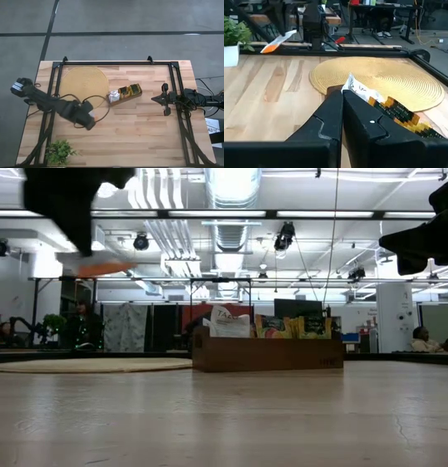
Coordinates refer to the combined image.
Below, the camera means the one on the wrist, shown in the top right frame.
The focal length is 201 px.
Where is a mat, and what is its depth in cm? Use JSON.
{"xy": [389, 80], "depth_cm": 56.1}
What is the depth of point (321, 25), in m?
0.709
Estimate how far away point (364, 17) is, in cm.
395.9
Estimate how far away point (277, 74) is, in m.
0.565
